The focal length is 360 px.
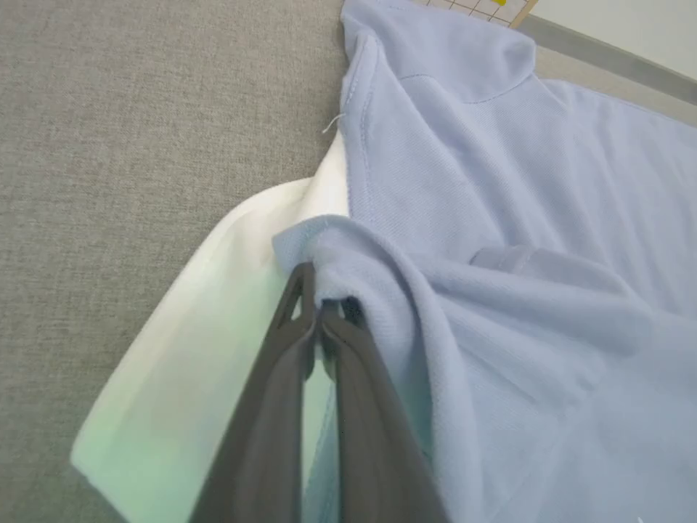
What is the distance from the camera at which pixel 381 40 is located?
20.3cm

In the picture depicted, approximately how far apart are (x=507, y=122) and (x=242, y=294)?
184 mm

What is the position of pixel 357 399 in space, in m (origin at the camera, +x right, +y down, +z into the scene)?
(0.002, 0.026, 0.068)

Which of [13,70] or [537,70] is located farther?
[537,70]

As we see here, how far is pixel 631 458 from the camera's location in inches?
6.71

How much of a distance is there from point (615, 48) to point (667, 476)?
4.009 ft

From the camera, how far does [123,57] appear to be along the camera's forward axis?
142 mm

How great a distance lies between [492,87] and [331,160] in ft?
0.41

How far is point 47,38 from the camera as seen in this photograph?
13.4cm

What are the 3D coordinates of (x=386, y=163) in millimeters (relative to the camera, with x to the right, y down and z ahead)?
(18, -46, 170)

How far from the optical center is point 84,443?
10.0cm

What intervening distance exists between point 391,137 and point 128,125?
0.387ft

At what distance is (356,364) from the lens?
76 mm

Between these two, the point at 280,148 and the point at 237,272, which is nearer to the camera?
the point at 237,272

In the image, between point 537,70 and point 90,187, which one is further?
point 537,70

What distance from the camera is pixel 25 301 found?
4.13 inches

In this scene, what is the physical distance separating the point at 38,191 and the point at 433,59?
0.686ft

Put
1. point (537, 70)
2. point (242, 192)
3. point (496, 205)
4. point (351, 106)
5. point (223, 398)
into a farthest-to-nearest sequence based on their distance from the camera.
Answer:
1. point (537, 70)
2. point (496, 205)
3. point (351, 106)
4. point (242, 192)
5. point (223, 398)

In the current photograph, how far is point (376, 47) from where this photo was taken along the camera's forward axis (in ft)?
0.61

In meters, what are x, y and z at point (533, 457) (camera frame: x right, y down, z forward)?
(0.072, 0.077, 0.150)

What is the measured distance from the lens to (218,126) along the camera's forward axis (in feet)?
0.49

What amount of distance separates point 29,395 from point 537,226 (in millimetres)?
226

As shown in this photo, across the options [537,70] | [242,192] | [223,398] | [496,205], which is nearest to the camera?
[223,398]
